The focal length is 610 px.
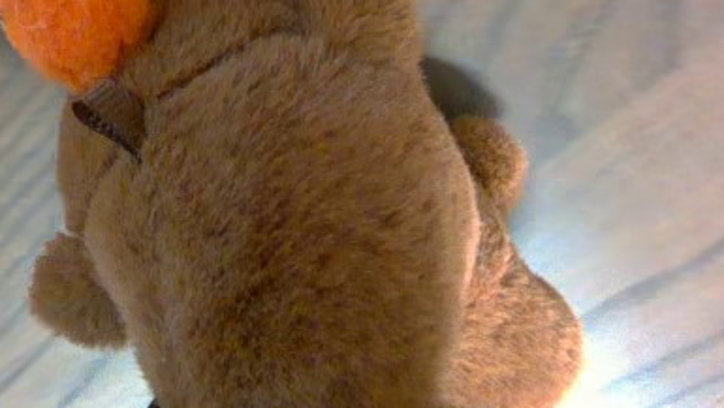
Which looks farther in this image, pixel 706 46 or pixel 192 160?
pixel 706 46

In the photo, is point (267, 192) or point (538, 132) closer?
point (267, 192)

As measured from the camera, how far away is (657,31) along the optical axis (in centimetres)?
13.9

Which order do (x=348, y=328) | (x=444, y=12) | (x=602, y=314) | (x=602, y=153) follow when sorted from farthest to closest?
(x=602, y=314), (x=602, y=153), (x=444, y=12), (x=348, y=328)

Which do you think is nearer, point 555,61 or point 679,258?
point 555,61

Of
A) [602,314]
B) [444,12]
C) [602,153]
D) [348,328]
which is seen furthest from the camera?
[602,314]

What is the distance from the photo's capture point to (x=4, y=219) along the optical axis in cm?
12.8

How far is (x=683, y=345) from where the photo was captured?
0.180 m

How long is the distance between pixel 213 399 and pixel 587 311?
0.126 m

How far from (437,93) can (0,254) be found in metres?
0.105

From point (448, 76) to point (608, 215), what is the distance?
2.20 inches

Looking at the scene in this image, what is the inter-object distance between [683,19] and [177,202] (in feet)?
0.395

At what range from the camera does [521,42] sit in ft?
0.438

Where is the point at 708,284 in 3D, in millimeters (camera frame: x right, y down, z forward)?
(89, 21, 172)

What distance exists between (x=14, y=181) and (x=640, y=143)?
14.3 centimetres

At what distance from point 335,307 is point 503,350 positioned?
0.168 feet

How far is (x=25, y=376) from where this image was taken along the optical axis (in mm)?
146

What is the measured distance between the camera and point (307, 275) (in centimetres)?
7.0

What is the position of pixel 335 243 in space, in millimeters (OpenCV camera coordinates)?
(-3, 4, 71)

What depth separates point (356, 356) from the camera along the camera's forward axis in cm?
6.9

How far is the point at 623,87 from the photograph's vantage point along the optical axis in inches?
5.62

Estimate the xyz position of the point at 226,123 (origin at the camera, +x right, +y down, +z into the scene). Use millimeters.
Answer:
(-17, -10, 73)

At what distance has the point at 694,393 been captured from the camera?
18.9 cm
